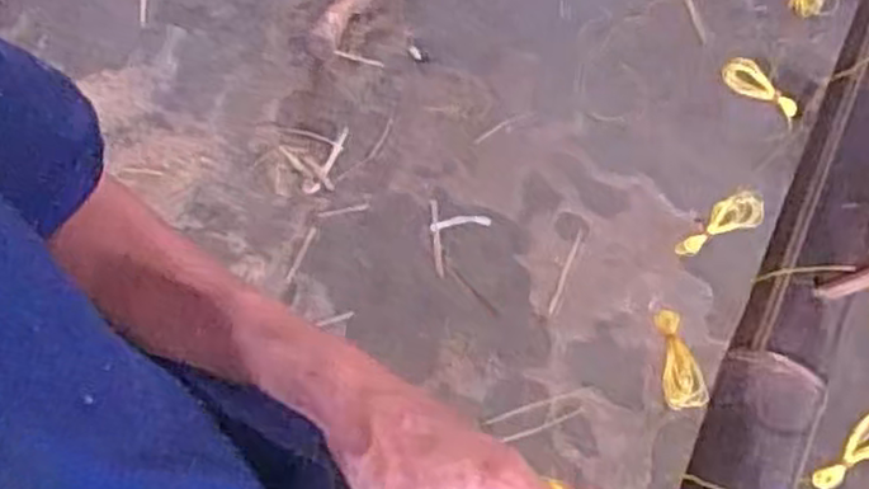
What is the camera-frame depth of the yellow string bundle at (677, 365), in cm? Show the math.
Opposite edges: (668, 309), (688, 409)
Actual size across the view ≈ 8.7 cm
Apparent size = sqrt((688 - 668)^2 + (409 - 309)^2) = 102 px
Focal length ≈ 910 px
Depth = focal length * actual size / apparent size = 910 * 8.7 / 102 = 77.6 cm
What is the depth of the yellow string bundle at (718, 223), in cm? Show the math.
Opposite edges: (674, 249), (764, 209)
Actual size across the view ≈ 10.0 cm
Apparent size = sqrt((764 - 674)^2 + (249 - 209)^2) = 98 px
Depth = focal length * actual size / apparent size = 910 * 10.0 / 98 = 92.9 cm
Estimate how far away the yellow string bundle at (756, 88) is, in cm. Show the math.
Opposite edges: (730, 59), (791, 119)
Actual size across the view ≈ 9.4 cm
Apparent size = sqrt((791 - 730)^2 + (119 - 59)^2) = 86 px
Depth = focal length * actual size / apparent size = 910 * 9.4 / 86 = 99.5 cm
